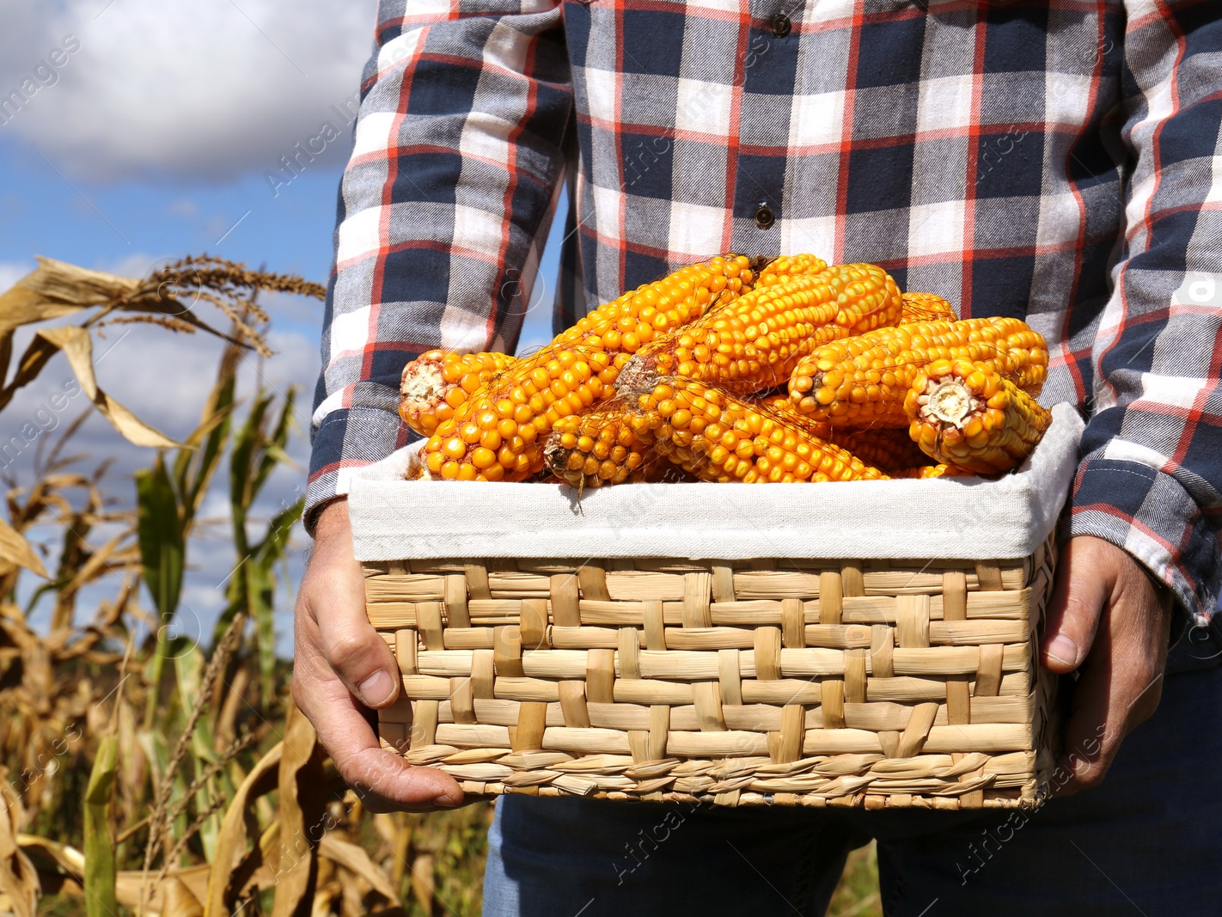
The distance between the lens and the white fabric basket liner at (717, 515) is 70 centimetres.
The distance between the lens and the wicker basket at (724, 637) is 71 centimetres.
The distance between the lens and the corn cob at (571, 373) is 73 centimetres.
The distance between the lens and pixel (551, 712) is 75 centimetres.
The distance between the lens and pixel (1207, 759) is 85 centimetres.
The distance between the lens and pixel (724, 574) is 70 centimetres.
